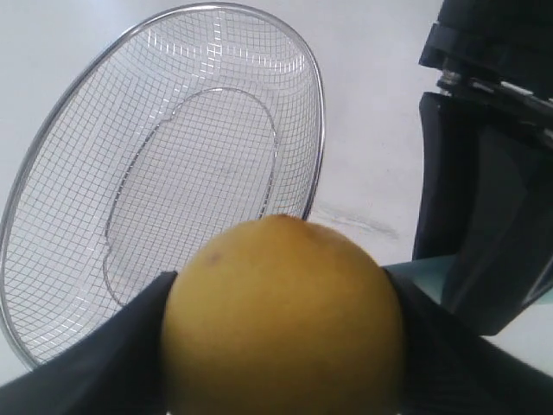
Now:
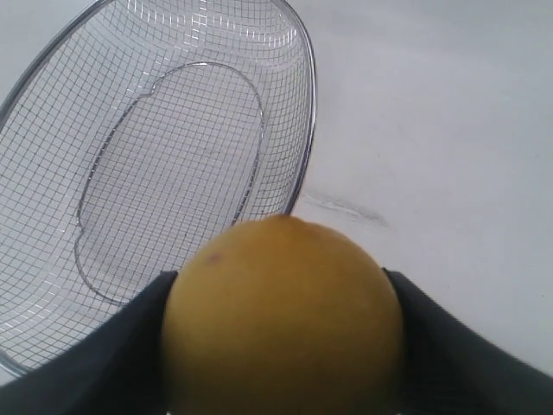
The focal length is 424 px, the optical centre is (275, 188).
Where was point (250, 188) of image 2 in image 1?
[265, 205]
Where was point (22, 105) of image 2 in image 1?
[54, 135]
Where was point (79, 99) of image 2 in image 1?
[105, 127]
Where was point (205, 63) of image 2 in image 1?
[220, 89]
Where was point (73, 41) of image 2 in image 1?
[99, 74]
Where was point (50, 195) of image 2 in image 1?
[80, 217]
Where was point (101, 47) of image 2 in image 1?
[124, 79]
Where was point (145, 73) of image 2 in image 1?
[165, 100]
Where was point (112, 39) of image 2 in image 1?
[135, 70]
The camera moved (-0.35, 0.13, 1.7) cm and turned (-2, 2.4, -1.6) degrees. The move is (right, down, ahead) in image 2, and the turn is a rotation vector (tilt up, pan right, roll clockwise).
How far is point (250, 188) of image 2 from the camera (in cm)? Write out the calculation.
Match in image 1: (265, 205)
Lens distortion: small
Corrected for the turn = (265, 205) rotated by (2, -2.4, 1.6) degrees = (247, 190)
Parallax in x = 247 − 250 = -3 px, too small to triangulate
Depth by eye ≈ 32.8 cm
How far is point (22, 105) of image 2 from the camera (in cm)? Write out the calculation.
Match in image 1: (54, 135)
Lens distortion: small
Corrected for the turn = (54, 135) rotated by (2, -2.4, 1.6) degrees = (31, 112)
Parallax in x = 31 − 22 = 9 px, too small to triangulate
Depth by eye ≈ 30.3 cm
